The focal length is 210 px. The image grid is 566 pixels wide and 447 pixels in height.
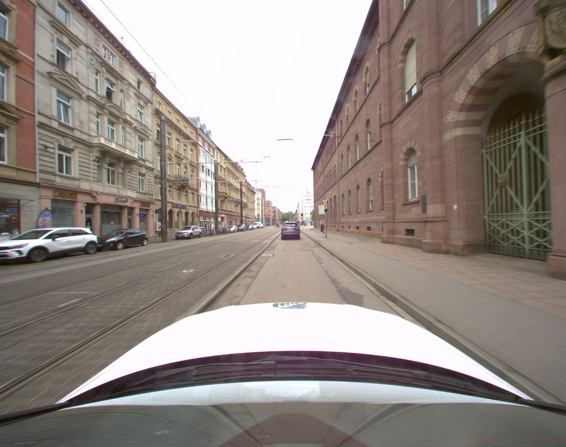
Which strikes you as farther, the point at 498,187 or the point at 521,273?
the point at 498,187

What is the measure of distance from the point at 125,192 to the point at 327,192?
30.1m

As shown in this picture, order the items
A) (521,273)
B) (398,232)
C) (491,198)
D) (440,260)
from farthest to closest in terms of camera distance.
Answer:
(398,232), (491,198), (440,260), (521,273)

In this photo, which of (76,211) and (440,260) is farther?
(76,211)

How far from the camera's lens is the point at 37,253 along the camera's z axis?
9.84 metres

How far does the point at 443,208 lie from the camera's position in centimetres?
856

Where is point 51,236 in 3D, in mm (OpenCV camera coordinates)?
(-11528, 673, 10374)

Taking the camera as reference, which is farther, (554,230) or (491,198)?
(491,198)

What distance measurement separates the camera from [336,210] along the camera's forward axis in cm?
3413

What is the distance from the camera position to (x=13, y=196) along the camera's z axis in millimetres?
12414

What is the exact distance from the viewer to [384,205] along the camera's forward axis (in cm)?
1325

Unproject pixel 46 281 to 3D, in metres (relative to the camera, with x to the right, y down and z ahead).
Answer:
(-6.45, 1.58, 5.69)

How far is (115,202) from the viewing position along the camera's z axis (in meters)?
19.6

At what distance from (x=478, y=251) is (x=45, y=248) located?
741 inches

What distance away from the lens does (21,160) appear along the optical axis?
42.8 feet

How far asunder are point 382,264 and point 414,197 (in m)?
6.80

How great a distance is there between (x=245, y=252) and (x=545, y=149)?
10.3 metres

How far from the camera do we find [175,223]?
98.4ft

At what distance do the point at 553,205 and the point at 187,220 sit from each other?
3677 cm

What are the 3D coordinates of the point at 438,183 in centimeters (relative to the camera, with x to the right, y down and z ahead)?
(618, -158, 864)

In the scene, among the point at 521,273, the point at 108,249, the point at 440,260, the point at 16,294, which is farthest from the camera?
the point at 108,249

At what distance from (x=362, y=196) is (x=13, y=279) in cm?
2138

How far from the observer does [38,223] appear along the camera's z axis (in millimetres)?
13729
